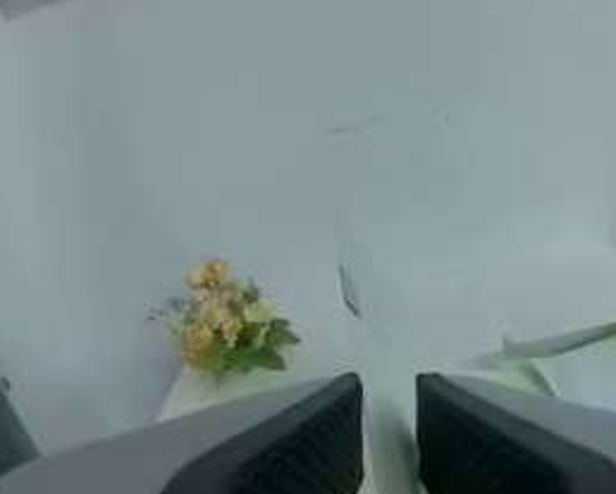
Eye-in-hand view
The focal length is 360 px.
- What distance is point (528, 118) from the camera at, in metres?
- It's roughly 0.518 metres from the lens.
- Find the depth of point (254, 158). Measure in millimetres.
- About 562 millimetres.
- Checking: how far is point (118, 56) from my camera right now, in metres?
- 0.513 metres or so.
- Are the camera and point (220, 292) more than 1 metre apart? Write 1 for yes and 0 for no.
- 0
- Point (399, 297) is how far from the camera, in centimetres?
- I'd estimate 59.2 centimetres.
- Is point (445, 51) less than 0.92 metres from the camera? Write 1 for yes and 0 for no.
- 1
